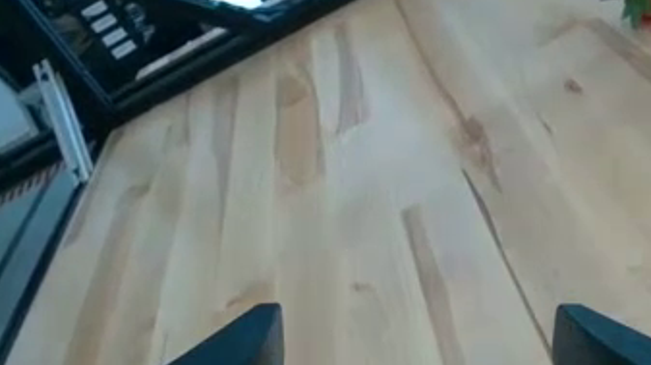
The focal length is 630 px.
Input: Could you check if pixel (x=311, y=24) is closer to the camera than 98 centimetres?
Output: Yes.
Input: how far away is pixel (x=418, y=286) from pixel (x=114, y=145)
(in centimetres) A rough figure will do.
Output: 53 centimetres.
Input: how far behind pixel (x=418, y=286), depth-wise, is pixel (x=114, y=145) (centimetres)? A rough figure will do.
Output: 43 centimetres.
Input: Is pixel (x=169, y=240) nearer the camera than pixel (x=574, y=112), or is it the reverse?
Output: Pixel (x=574, y=112).
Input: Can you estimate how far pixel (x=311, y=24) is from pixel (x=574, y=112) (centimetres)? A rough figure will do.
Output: 43 centimetres.
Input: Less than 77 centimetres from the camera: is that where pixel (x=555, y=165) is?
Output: Yes.
